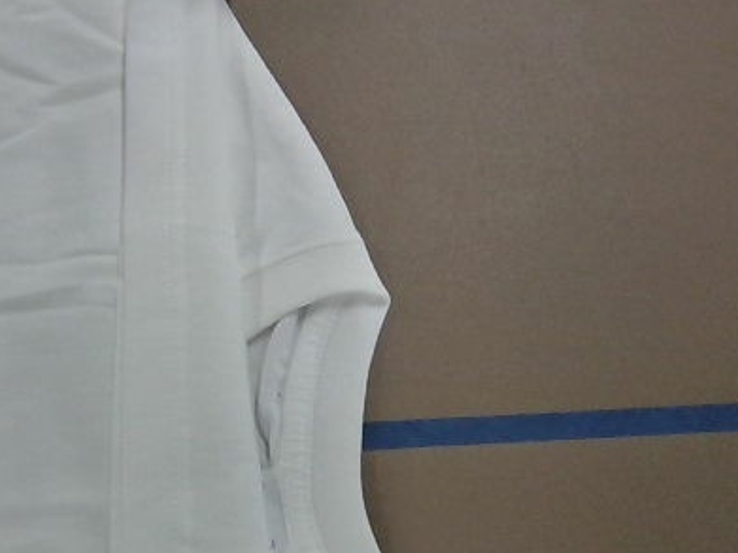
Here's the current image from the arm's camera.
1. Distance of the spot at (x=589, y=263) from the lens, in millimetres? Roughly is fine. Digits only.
326
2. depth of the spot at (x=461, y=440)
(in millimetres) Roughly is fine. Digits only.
302
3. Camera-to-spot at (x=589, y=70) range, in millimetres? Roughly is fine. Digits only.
352
